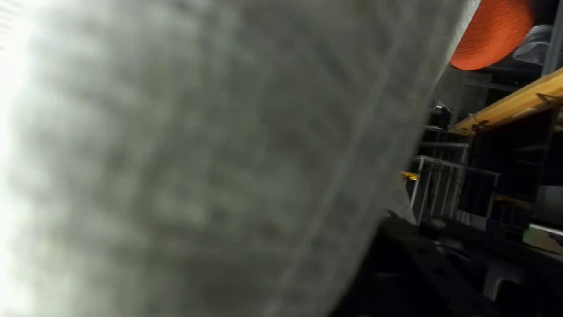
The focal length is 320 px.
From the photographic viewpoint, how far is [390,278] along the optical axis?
3.71 inches

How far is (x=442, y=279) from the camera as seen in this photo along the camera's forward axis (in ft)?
0.279

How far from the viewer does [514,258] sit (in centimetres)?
10.1

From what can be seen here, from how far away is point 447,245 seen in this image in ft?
0.369

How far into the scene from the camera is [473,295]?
0.077 m

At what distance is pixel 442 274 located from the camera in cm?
8.7
